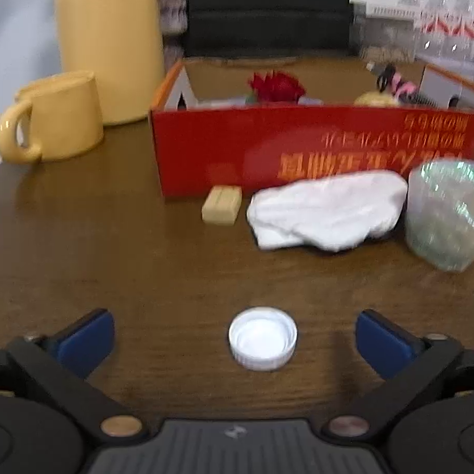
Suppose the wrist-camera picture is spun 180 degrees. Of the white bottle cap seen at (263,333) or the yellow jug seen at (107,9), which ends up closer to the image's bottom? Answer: the yellow jug
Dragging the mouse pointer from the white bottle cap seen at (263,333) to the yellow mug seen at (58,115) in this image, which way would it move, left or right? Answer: left
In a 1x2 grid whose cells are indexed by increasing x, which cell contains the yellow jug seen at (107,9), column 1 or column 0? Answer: column 0
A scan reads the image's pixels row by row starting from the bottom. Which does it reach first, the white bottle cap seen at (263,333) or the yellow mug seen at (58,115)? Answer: the white bottle cap
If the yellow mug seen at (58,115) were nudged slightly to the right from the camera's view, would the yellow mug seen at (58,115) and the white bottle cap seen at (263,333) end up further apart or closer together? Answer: closer together
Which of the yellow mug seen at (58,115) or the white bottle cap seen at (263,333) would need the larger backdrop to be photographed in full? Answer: the yellow mug
